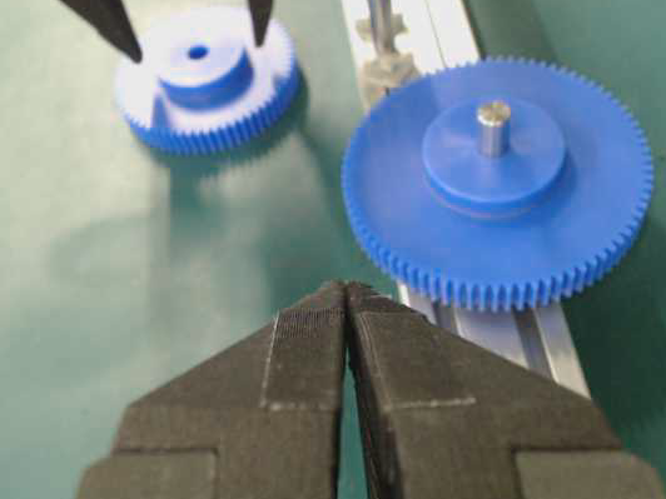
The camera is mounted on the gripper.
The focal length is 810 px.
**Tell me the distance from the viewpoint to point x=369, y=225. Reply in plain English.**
The camera is separated from point x=369, y=225 by 0.314 metres.

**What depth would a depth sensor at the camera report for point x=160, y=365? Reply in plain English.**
By my estimate, point x=160, y=365 is 0.350 metres from the camera.

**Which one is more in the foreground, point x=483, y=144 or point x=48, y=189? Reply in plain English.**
Of point x=483, y=144 and point x=48, y=189, nearest the camera position is point x=483, y=144.

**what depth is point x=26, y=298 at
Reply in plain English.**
The estimated depth of point x=26, y=298 from the camera is 0.380 metres.

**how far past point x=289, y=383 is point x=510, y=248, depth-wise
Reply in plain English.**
Taking point x=289, y=383 as the reference, point x=510, y=248 is farther away by 0.197 metres.

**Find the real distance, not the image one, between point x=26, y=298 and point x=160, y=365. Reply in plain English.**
The direct distance between point x=26, y=298 and point x=160, y=365 works out to 0.081 metres.

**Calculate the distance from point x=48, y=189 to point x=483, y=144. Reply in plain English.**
The segment joining point x=48, y=189 and point x=483, y=144 has a length of 0.232 metres.

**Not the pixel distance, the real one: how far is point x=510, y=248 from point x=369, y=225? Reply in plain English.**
Straight-line distance, point x=510, y=248 to point x=369, y=225: 0.054 metres.

